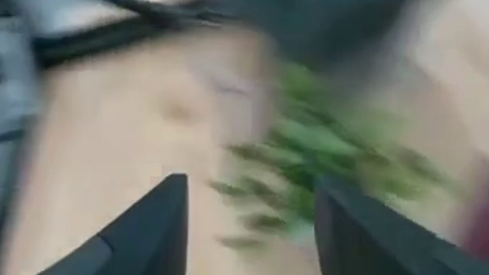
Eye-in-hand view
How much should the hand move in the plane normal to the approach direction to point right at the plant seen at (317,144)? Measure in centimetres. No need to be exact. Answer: Right: 7 cm, down: 8 cm.
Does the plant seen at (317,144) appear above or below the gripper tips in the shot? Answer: Above.
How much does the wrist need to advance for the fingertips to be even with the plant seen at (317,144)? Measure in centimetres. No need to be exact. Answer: 21 cm.
